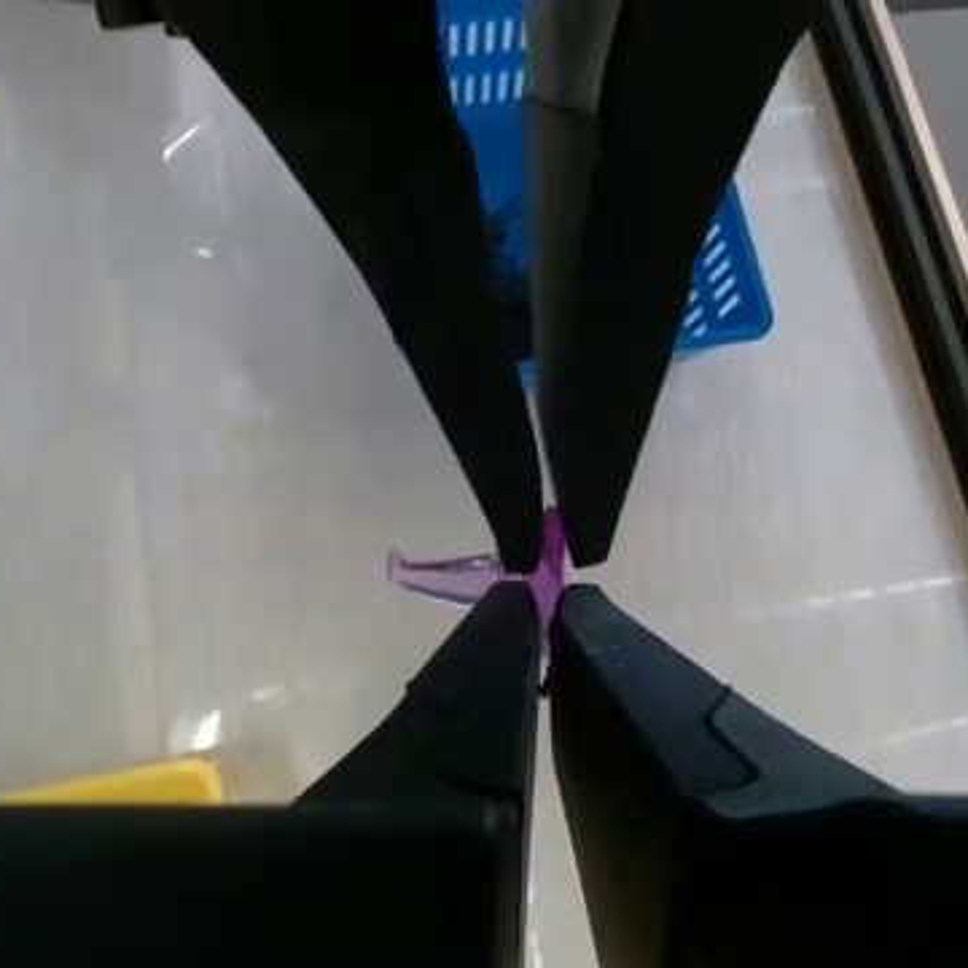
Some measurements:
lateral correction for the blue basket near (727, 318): right
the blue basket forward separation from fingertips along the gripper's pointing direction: 22.8 centimeters
